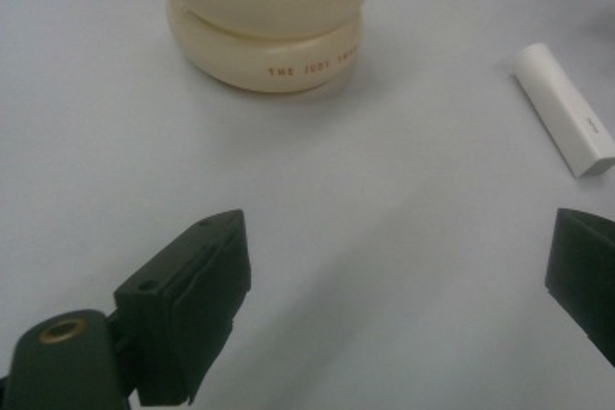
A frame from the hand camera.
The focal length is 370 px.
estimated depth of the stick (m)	0.210
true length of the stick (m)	0.090
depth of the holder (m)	0.169
